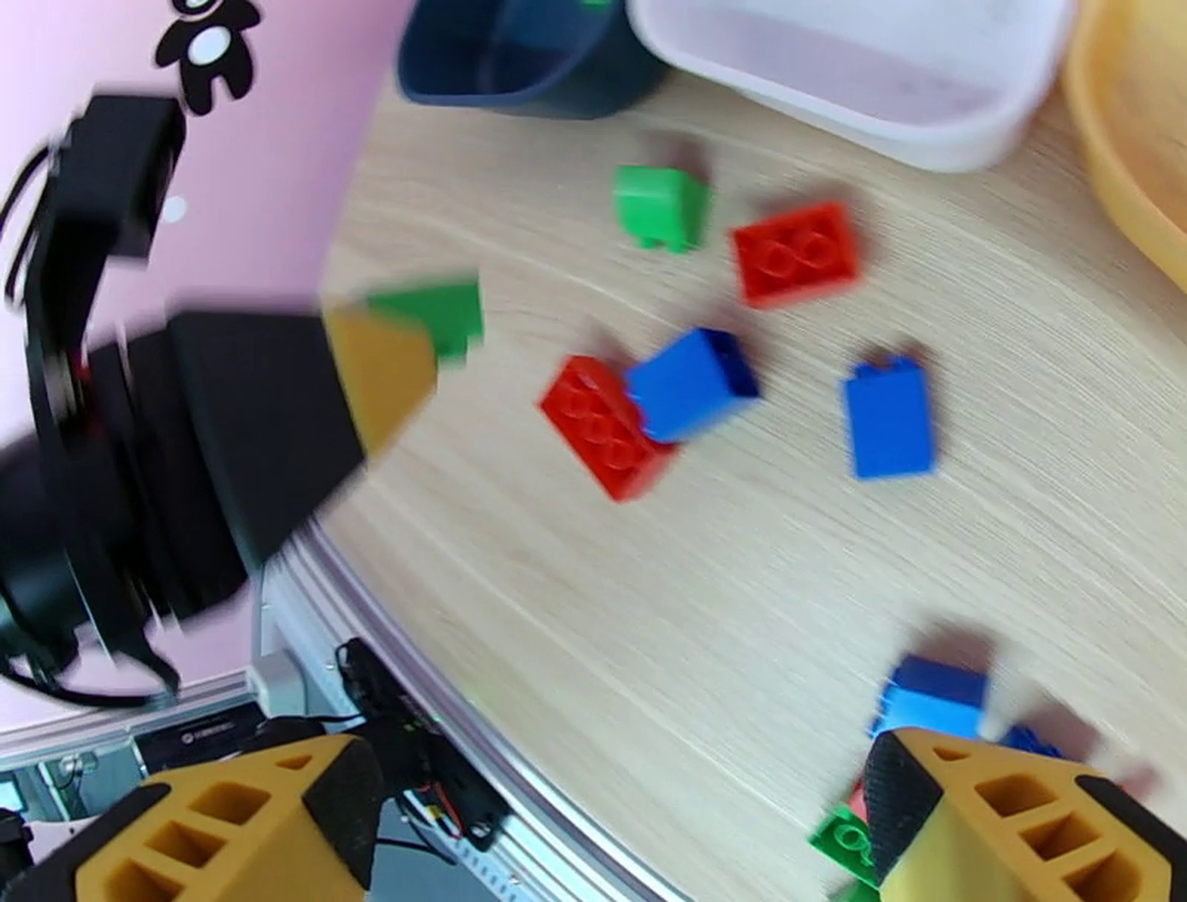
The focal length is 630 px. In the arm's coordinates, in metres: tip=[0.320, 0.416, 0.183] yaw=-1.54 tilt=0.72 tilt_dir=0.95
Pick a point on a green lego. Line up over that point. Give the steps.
Green lego: pixel (661, 205)
Going straight down, the gripper lands at: (871, 562)
Gap right in the image ≈ -0.077 m
Gap up in the image ≈ 0.145 m
Image right, in the arm's axes = (cos(yaw), sin(yaw)) = (cos(-1.54), sin(-1.54)) = (0.031, -1.000)
Image up, in the arm's axes = (-sin(yaw), cos(yaw)) = (1.000, 0.031)
Move = gap right · image right + gap up · image up = -0.077 · (0.031, -1.000) + 0.145 · (1.000, 0.031) = (0.143, 0.081) m
Target = tip + move = (0.320, 0.416) + (0.143, 0.081) = (0.463, 0.497) m
Length of the move = √(0.143² + 0.081²) = 0.164 m
Already lined up (within 0.02 m)? 0.164 ≥ 0.02, so no
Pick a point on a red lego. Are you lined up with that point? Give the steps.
Red lego: pixel (586, 405)
Going straight down, the gripper lands at: (871, 562)
Gap right in the image ≈ -0.123 m
Gap up in the image ≈ 0.064 m
Image right, in the arm's axes = (cos(yaw), sin(yaw)) = (cos(-1.54), sin(-1.54)) = (0.031, -1.000)
Image up, in the arm's axes = (-sin(yaw), cos(yaw)) = (1.000, 0.031)
Move = gap right · image right + gap up · image up = -0.123 · (0.031, -1.000) + 0.064 · (1.000, 0.031) = (0.060, 0.125) m
Target = tip + move = (0.320, 0.416) + (0.060, 0.125) = (0.380, 0.541) m
Length of the move = √(0.060² + 0.125²) = 0.139 m
Lined up (within 0.02 m)? 0.139 ≥ 0.02, so no
